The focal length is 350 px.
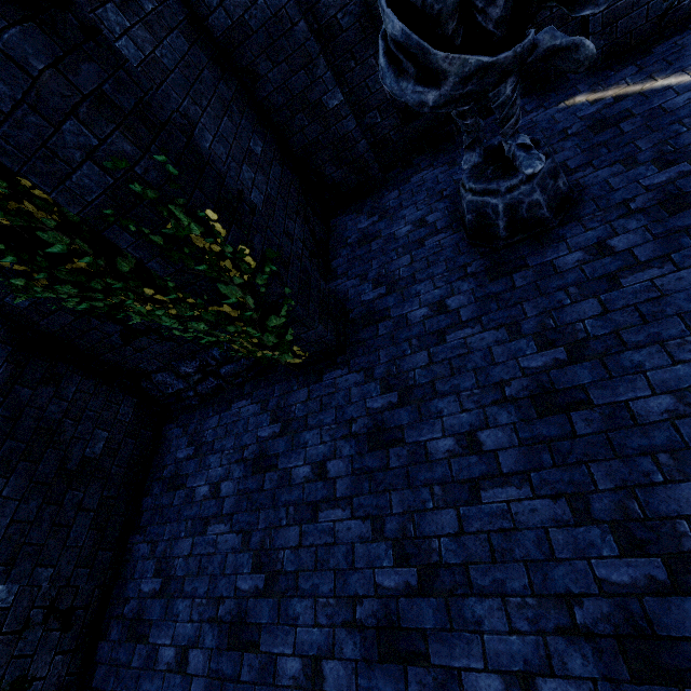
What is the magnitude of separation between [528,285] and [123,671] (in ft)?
18.3

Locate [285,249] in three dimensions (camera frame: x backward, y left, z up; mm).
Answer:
(-3584, 622, 991)

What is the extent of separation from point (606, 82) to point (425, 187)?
231 centimetres

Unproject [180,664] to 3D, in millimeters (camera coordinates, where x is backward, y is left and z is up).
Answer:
(-3221, 1535, -2974)

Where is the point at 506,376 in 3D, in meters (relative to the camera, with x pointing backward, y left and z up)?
(-3.00, -1.40, -0.27)

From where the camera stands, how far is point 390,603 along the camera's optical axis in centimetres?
260

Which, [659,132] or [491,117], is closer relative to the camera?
[659,132]

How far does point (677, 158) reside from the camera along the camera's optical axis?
3.20m

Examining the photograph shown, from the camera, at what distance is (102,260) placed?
3.09 m

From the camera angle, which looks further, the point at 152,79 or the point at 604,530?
the point at 152,79

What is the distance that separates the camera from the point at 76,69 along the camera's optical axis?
203cm

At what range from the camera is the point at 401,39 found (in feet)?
8.01

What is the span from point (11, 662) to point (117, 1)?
608 cm

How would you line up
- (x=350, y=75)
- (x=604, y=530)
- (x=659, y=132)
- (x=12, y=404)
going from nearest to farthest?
(x=604, y=530) < (x=659, y=132) < (x=12, y=404) < (x=350, y=75)

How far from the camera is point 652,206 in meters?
3.09

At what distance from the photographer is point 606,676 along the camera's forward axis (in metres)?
1.89

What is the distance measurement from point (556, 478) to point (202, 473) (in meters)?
3.88

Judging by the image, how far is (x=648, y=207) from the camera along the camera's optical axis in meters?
3.10

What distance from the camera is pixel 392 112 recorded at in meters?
4.96

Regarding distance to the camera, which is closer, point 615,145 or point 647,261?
point 647,261

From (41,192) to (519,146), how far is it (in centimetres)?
408

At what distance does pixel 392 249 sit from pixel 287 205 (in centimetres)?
152

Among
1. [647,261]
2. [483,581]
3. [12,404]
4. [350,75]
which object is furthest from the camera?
[350,75]
